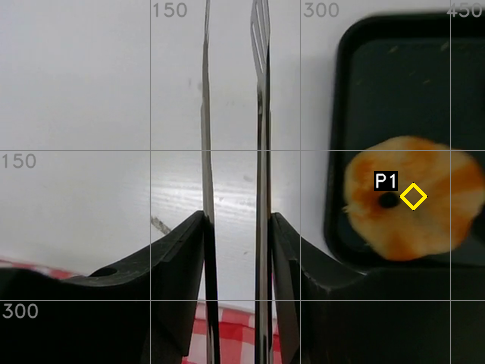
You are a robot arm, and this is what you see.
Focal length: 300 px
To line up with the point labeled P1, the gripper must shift right.
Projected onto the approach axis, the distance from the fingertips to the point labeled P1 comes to 0.07 meters.
